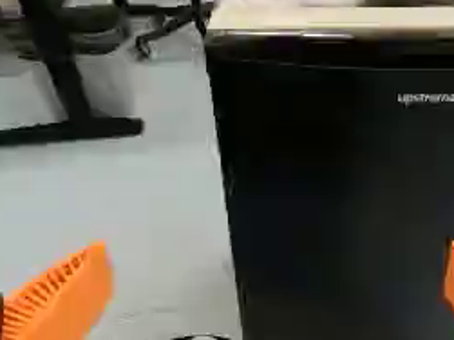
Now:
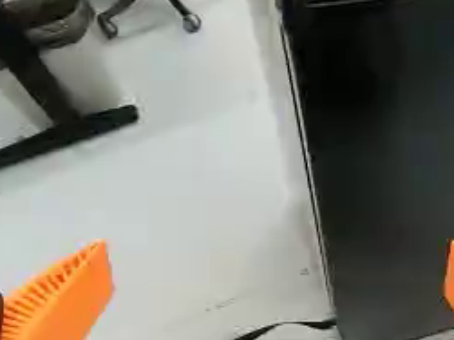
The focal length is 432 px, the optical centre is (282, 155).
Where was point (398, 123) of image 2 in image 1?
[292, 161]
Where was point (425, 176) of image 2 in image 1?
[317, 213]
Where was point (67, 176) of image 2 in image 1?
[64, 164]
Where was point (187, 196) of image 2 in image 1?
[160, 207]
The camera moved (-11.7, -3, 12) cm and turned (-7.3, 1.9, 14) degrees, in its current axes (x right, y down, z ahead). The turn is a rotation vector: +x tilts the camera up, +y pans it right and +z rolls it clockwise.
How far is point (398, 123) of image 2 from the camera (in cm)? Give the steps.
In image 1: (292, 161)
Lens distortion: small
Without the rotation = (292, 161) rotated by (7.3, -1.9, -14) degrees = (272, 105)
Disparity in x = 272 - 398 = -126 px
Pixels from centre = 272 - 282 = -10 px
Depth = (focal length * move right - pixels from centre * move ahead) / disparity = (432 * (-11.7) - (-10) * 12) / (-126) = (-5054.4 - (-120)) / (-126) = -4934.4 / (-126) = 39.2 cm
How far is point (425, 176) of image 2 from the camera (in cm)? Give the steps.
In image 1: (317, 213)
Lens distortion: small
Without the rotation = (317, 213) rotated by (7.3, -1.9, -14) degrees = (309, 150)
Disparity in x = 309 - 425 = -116 px
Pixels from centre = 309 - 282 = 27 px
Depth = (focal length * move right - pixels from centre * move ahead) / disparity = (432 * (-11.7) - 27 * 12) / (-116) = (-5054.4 - 324) / (-116) = -5378.4 / (-116) = 46.4 cm
